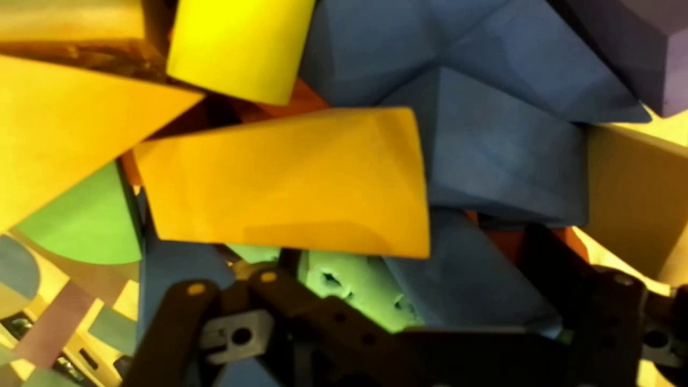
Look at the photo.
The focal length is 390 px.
### I'm about to grab the orange block at [307, 180]. How wide is it? Answer in a sentence.
Measured across, the orange block at [307, 180] comes to 4 cm.

### I'd like to know the distance between the orange block at [307, 180] and the blue block at [505, 153]. Answer in a sentence.
The direct distance between the orange block at [307, 180] and the blue block at [505, 153] works out to 6 cm.

